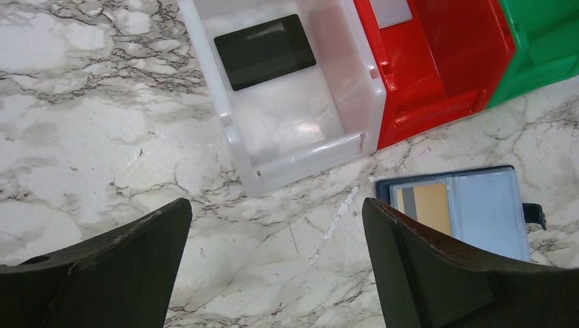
Horizontally speaking, is the red bin seen at [445, 51] right of the tool tip? Yes
Is the green bin seen at [543, 20] less than 250 millimeters away from the gripper tips or not? No
In this image, how far are the gripper's fingertips from the gold credit card seen at [422, 199]? 195 millimeters
100 millimeters forward along the gripper axis — would that still leave it short of the red bin seen at [445, 51]? Yes
